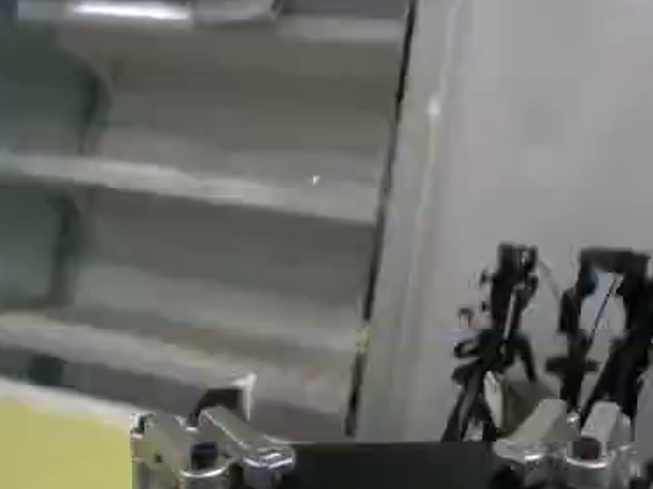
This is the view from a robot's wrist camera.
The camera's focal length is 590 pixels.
**Question:** Could you estimate how far the point at (578,21) is from the camera in m?
**Answer:** Roughly 1.28 m.

**Question:** From where this photo was taken, how far away is the point at (22,277) in m?
**Answer:** Roughly 1.43 m.

**Question:** I'm trying to figure out if the point at (308,359) or the point at (201,190) is closer to the camera. Which?
**Answer:** The point at (308,359).

**Question:** What's the range from the camera to the point at (34,14) in m?
**Answer:** Roughly 1.37 m.

